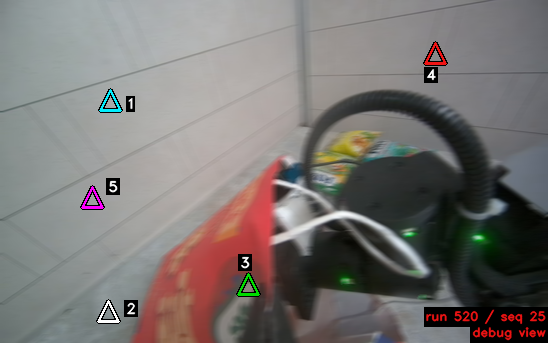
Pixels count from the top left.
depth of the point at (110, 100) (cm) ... 37.4
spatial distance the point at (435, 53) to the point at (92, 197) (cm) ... 88.9
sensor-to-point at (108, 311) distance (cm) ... 36.8
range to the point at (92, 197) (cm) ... 39.6
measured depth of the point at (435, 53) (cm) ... 50.4
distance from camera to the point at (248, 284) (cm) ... 8.7
